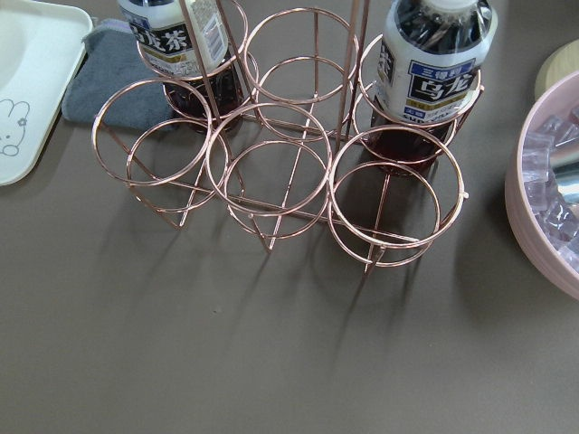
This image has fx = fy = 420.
depth to pixel (90, 276): 38.5 cm.
pixel (532, 61) depth from viewpoint: 42.8 cm.
which farther pixel (149, 157) vs pixel (92, 361): Pixel (149, 157).
foreground pick, pixel (4, 210) vs pixel (446, 53): Pixel (446, 53).
pixel (155, 353) depth (from camera): 36.0 cm.
est. distance pixel (149, 157) to pixel (532, 61): 40.3 cm.
